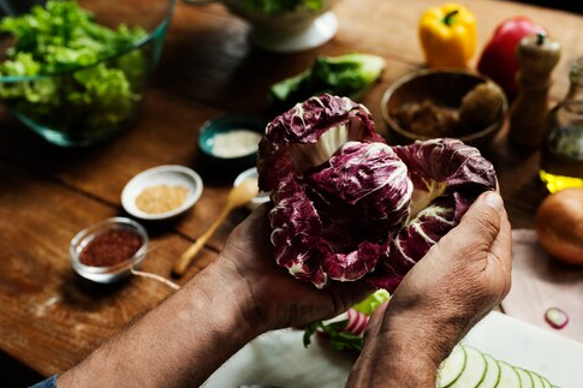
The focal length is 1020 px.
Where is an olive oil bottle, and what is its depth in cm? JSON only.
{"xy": [578, 132], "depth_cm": 117.2}
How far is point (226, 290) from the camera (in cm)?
99.1
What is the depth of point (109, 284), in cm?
115.0
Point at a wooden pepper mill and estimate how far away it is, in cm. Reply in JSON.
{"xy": [533, 88], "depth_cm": 120.9}
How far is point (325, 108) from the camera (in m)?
0.989
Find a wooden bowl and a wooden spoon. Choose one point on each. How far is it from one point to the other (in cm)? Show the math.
Wooden bowl: pixel (440, 96), depth ≈ 129.1 cm
Wooden spoon: pixel (231, 204), depth ≈ 119.4 cm
Gap in the image plane ≈ 28.8 cm
Depth gap = 129.1 - 119.4 = 9.7 cm
Straight-line distance = sqrt(gap in the image plane^2 + depth gap^2) = sqrt(28.8^2 + 9.7^2) = 30.4 cm
